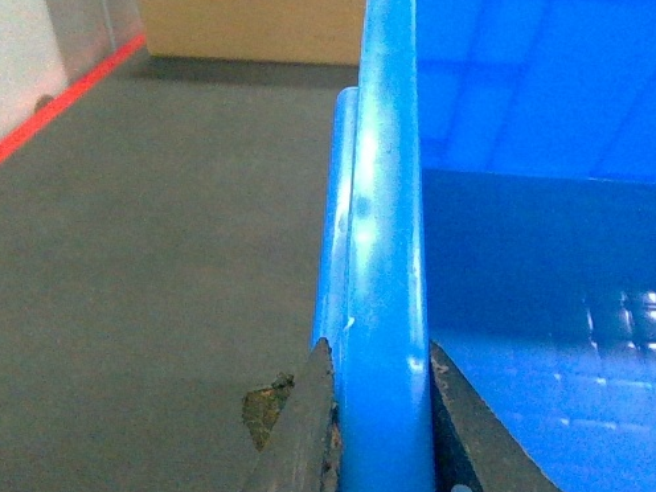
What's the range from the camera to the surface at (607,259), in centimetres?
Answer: ~29.7 cm
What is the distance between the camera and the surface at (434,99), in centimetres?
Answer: ~28.2 cm
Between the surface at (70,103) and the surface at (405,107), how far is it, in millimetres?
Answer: ~925 mm
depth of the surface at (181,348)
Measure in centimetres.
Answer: ~46.3 cm
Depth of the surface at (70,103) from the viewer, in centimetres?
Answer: ~90.7 cm
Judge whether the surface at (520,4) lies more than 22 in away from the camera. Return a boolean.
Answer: False
